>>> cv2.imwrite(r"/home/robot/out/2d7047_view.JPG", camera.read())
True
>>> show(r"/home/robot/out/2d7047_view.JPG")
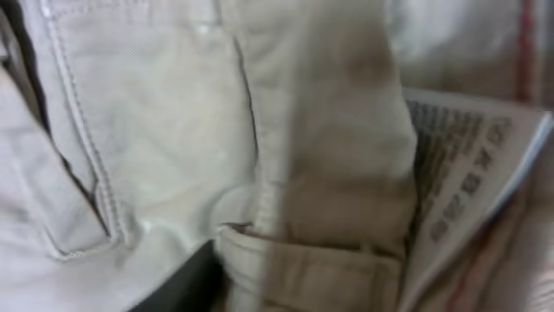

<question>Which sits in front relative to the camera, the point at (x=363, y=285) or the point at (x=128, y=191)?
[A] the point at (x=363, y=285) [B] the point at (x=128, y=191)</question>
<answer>A</answer>
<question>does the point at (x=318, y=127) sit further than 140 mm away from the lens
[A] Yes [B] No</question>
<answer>B</answer>
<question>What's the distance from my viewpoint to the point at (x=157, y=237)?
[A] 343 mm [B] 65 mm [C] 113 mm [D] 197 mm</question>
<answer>C</answer>
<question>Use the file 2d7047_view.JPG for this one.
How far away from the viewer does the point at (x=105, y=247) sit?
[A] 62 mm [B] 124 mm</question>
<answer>B</answer>
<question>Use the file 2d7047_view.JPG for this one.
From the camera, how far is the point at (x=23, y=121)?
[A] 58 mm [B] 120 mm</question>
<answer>B</answer>
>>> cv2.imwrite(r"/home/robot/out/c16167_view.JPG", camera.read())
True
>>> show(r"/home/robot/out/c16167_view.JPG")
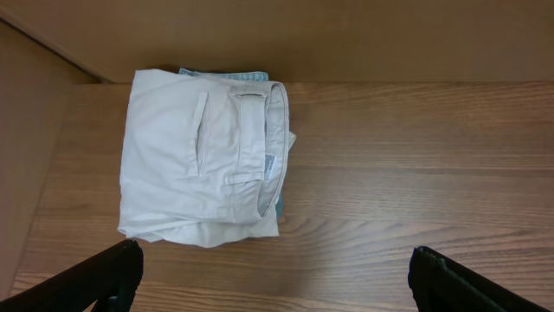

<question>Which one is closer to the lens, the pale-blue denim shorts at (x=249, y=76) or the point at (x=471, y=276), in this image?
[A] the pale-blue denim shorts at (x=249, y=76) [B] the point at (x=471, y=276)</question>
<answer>B</answer>
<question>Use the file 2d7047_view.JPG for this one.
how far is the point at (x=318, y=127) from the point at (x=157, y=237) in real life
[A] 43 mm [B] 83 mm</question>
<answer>B</answer>
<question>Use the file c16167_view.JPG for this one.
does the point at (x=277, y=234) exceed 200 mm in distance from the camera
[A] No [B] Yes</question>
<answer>B</answer>
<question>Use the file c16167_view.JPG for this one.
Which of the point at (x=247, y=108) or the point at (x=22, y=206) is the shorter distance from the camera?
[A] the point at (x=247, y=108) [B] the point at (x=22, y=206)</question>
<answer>A</answer>
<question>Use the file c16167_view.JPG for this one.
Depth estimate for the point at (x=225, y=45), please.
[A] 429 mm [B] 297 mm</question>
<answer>A</answer>
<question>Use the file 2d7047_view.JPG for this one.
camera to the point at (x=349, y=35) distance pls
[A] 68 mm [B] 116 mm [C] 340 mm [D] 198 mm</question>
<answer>A</answer>
